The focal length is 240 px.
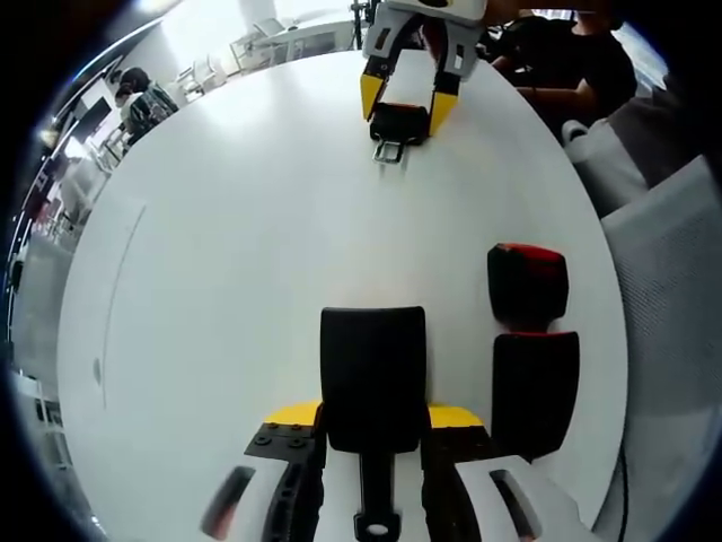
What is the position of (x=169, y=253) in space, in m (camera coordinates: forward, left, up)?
(0.172, 0.201, 0.034)

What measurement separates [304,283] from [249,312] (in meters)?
0.04

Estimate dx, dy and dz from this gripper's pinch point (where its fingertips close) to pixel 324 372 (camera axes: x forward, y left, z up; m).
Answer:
(-0.013, 0.026, 0.021)

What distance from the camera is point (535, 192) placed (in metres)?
0.16

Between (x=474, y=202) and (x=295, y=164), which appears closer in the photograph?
(x=474, y=202)

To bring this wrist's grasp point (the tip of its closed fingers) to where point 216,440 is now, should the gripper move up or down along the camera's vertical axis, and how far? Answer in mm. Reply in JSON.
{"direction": "down", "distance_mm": 52}

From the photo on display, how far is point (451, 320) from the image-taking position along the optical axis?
0.451 ft

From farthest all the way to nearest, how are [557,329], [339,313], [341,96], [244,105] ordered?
[244,105]
[341,96]
[557,329]
[339,313]

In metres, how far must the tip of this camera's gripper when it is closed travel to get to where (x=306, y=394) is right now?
0.05

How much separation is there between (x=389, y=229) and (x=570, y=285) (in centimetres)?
14.5

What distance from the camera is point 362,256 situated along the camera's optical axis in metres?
0.15

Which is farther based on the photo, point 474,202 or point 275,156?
point 275,156

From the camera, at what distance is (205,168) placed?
0.21 metres

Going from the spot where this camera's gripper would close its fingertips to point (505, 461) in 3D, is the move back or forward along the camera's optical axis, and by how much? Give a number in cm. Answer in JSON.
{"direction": "back", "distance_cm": 6.5}

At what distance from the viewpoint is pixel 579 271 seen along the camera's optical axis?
5.49 inches

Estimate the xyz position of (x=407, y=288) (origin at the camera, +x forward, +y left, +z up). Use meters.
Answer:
(0.145, -0.021, 0.000)

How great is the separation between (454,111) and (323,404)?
0.30m

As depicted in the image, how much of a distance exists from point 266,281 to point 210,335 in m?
0.06

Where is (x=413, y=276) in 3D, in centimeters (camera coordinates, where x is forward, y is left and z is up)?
(14.7, -2.5, 0.8)

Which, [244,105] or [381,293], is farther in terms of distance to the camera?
[244,105]

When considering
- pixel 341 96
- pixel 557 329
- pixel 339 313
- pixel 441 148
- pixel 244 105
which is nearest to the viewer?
pixel 339 313

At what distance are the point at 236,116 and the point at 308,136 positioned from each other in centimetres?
17.5

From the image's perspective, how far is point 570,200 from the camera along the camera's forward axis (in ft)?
0.53

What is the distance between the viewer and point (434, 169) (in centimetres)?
17.5

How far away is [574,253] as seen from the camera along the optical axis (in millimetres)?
144

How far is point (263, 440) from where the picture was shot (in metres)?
0.06

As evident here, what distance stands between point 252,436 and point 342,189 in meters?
0.19
